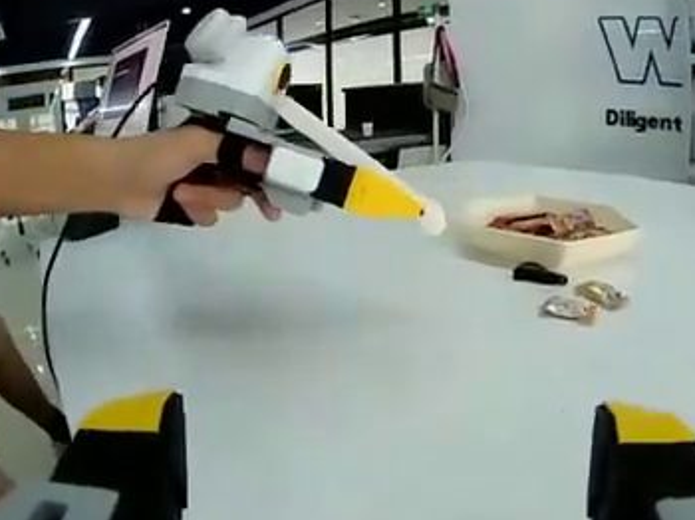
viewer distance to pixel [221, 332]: 29 cm
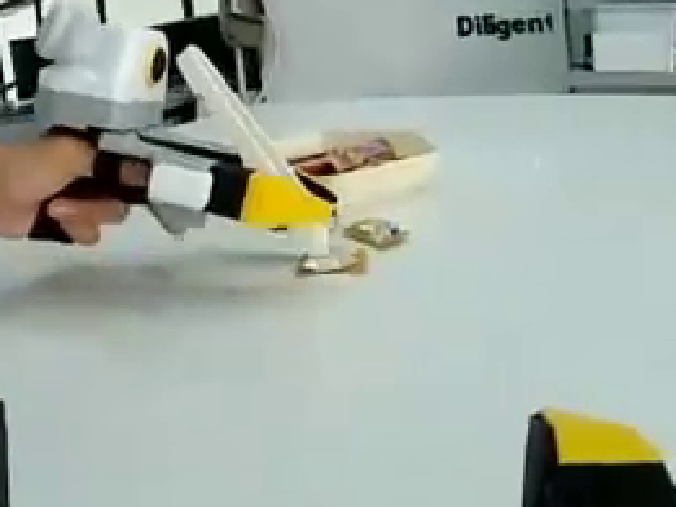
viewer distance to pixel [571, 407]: 19 cm
